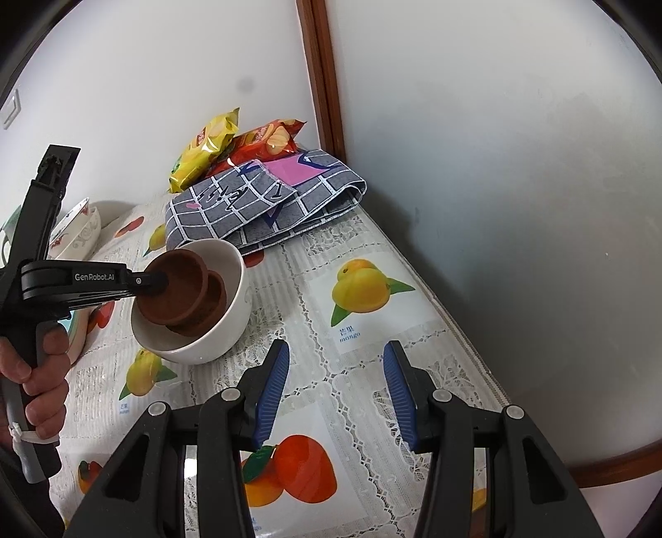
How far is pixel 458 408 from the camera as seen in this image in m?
0.064

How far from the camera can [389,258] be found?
25.7 cm

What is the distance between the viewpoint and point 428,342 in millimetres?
192

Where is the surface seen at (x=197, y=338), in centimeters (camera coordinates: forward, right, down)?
(20.0, -12.4, 5.0)

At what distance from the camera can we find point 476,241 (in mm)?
303

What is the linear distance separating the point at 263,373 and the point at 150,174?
0.628 metres

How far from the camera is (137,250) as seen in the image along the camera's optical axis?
1.097 ft

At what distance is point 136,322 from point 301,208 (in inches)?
8.56

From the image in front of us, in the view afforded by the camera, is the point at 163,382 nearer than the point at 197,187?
Yes

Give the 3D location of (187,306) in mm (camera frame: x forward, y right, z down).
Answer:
(185, -124, 21)

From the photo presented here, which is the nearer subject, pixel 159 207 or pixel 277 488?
pixel 277 488

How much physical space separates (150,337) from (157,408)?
15.0 cm

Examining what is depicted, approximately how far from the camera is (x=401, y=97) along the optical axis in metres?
0.303

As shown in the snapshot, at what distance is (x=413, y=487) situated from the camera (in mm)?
124

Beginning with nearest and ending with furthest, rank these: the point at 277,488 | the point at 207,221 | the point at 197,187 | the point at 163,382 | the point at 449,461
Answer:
1. the point at 449,461
2. the point at 277,488
3. the point at 163,382
4. the point at 207,221
5. the point at 197,187

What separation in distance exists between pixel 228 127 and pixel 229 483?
0.468m

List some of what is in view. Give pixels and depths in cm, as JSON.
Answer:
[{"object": "white bowl", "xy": [215, 343], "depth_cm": 16.9}, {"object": "folded grey checked cloth", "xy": [265, 203], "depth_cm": 30.1}, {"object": "small brown bowl", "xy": [216, 296], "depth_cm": 20.6}]

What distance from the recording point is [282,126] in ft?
1.246
